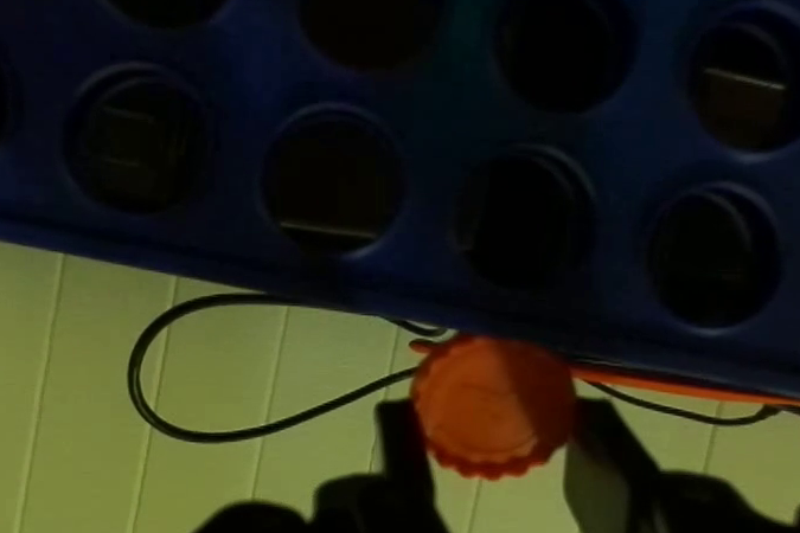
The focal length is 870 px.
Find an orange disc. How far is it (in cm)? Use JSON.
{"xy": [492, 403], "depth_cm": 15.4}
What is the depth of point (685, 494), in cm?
12.7
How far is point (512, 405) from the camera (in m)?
0.154
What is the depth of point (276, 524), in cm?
11.9
